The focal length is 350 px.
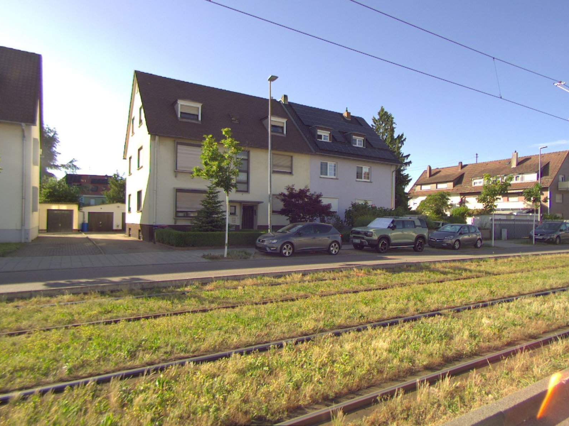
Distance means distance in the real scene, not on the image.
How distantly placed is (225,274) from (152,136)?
51.1ft

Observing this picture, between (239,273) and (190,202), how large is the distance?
14610mm

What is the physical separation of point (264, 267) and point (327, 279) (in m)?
2.68

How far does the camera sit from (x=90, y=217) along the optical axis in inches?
1423

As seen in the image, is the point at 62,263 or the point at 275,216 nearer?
the point at 62,263

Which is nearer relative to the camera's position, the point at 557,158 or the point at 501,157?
the point at 557,158

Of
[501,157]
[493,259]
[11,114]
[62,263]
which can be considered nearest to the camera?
[62,263]

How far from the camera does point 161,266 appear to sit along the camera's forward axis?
10.8 m

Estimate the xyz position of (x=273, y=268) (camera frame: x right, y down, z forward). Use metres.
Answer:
(-0.33, 1.60, 10.50)

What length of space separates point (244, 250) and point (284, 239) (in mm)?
1854

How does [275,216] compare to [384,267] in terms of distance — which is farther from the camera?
[275,216]

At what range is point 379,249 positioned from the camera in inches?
711

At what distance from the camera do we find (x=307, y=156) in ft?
90.9

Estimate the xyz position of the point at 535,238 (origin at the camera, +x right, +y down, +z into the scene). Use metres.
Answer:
(20.91, 2.02, 30.24)

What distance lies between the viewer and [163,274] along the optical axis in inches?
348

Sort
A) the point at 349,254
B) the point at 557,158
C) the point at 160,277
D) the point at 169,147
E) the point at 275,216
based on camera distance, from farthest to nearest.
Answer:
the point at 557,158 → the point at 275,216 → the point at 169,147 → the point at 349,254 → the point at 160,277

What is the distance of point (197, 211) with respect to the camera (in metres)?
22.7

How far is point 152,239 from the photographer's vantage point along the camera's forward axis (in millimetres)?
20042

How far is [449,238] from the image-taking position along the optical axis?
70.4ft

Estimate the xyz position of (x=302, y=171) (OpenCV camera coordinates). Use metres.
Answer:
(1.39, -3.14, 27.50)

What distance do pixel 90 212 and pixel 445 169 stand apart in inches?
2424

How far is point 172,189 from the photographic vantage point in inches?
855

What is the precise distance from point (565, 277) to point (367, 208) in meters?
13.5
